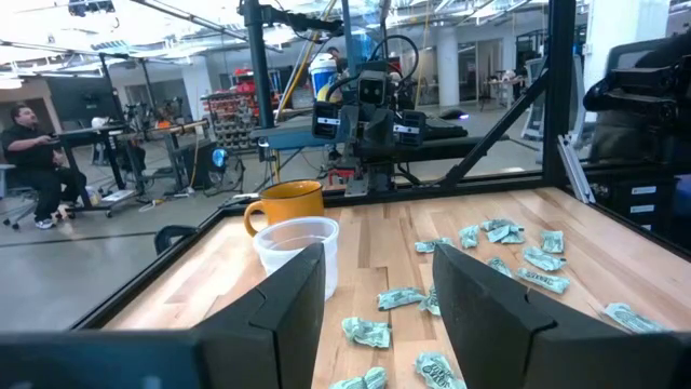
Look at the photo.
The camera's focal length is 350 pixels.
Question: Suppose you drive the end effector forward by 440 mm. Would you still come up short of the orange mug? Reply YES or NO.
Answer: NO

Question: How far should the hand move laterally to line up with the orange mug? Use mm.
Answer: 84 mm left

